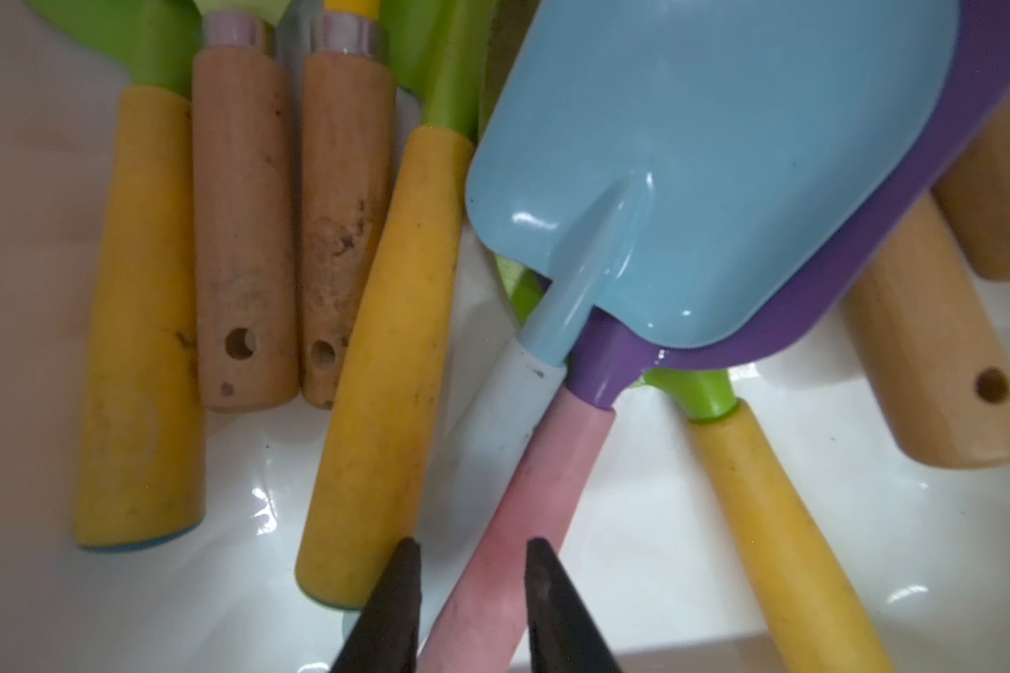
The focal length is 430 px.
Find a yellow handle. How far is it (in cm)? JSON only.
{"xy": [141, 445], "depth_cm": 9.5}
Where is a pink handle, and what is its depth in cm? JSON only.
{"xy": [483, 618], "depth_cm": 10.6}
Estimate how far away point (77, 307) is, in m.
0.109
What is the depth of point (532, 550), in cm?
8.8
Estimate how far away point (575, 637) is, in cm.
6.6
